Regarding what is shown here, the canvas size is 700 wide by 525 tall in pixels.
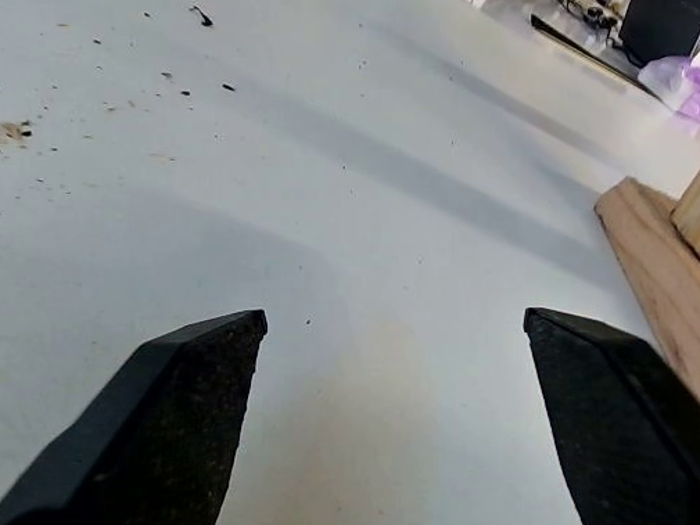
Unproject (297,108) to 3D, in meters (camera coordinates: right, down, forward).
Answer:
(-0.021, -0.063, 0.181)

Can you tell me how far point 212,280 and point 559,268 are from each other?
141 mm

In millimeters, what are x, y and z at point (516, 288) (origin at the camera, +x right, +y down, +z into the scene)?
(63, 10, 155)

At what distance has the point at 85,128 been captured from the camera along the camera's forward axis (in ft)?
0.433

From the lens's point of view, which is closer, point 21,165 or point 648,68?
point 21,165

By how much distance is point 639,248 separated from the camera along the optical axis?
0.201 m

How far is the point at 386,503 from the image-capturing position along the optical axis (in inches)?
3.49

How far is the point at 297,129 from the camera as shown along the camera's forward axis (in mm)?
171

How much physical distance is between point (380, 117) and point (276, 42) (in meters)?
0.062

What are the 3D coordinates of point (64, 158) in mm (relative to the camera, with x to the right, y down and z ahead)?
(-76, -27, 122)

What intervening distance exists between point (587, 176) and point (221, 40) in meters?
0.224

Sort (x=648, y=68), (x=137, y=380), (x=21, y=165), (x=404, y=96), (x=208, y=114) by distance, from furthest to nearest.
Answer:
1. (x=648, y=68)
2. (x=404, y=96)
3. (x=208, y=114)
4. (x=21, y=165)
5. (x=137, y=380)

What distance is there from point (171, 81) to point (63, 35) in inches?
1.39

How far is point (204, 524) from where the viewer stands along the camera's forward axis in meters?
0.070

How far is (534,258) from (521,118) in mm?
160

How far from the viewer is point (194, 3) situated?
0.678ft

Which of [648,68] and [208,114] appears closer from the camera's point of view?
[208,114]

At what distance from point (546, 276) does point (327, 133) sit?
107 millimetres

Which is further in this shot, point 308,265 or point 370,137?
point 370,137

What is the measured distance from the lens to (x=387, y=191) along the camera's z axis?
0.166 meters

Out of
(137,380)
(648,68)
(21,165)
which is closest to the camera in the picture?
(137,380)

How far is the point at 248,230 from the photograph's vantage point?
0.420 ft

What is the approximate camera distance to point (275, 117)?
171mm
